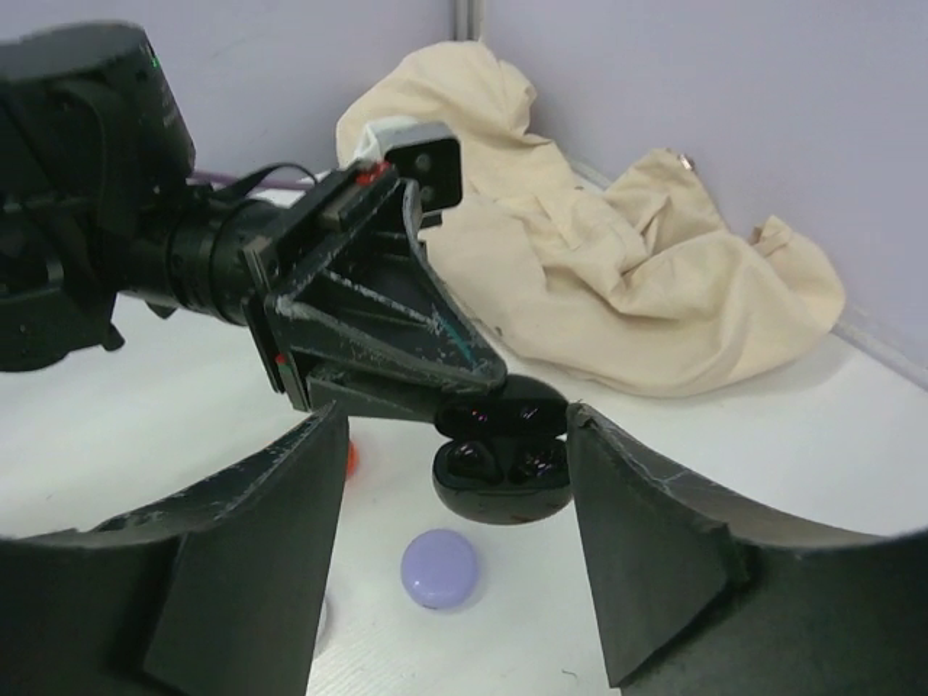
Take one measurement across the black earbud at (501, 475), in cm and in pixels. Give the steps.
Real size ≈ 4.6 cm
Edge pixels: (497, 394), (504, 524)
Apparent size = √((504 − 497)² + (524 − 394)²) = 130 px
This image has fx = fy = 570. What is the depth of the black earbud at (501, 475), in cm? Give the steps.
Depth = focal length × real size / apparent size = 570 × 4.6 / 130 = 20.2 cm
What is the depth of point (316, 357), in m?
0.218
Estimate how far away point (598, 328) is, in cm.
47.2
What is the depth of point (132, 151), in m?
0.214
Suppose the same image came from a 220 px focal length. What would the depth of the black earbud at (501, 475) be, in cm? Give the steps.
Depth = focal length × real size / apparent size = 220 × 4.6 / 130 = 7.8 cm
